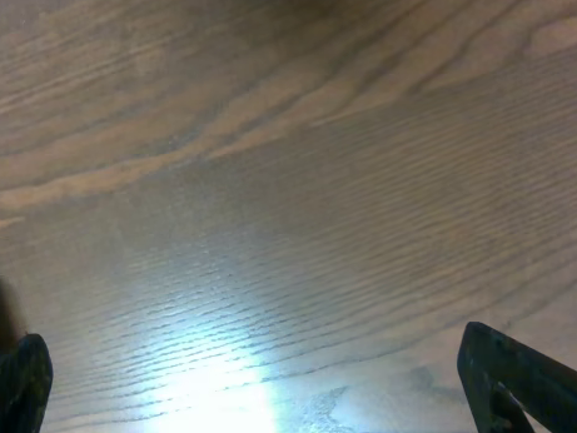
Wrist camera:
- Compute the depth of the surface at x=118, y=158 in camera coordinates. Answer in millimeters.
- around 273 millimeters
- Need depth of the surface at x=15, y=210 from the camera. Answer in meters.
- around 0.274 meters
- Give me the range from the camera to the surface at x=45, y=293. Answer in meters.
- around 0.278 meters
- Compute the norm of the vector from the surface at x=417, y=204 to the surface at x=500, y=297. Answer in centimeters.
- around 8.4 centimeters
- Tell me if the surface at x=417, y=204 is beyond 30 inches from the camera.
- no
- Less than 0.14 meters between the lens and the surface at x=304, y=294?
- no
